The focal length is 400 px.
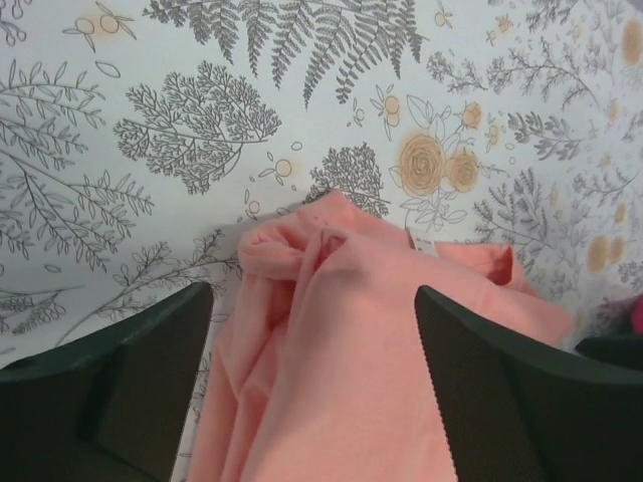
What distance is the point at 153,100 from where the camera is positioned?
169 mm

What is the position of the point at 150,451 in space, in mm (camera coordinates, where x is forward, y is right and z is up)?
(98, -41, -52)

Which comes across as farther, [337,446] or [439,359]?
[337,446]

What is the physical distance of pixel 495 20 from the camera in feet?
0.883

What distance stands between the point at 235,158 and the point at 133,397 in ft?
0.418

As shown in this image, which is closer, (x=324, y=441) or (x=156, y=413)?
(x=156, y=413)

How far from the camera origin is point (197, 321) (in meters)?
0.136

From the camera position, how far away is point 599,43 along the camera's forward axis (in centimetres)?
33.8

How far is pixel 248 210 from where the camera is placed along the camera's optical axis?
198mm

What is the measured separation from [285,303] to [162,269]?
2.32 inches

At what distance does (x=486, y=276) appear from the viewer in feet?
0.959

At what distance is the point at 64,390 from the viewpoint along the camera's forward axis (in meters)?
0.065

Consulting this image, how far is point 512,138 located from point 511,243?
8.2cm

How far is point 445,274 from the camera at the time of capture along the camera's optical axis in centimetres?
21.3

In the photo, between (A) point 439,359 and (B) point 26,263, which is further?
(B) point 26,263

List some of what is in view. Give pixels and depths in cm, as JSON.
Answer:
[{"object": "pink cloth", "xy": [342, 382], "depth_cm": 18.3}]

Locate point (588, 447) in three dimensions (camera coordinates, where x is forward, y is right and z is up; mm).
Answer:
(58, 41, -30)
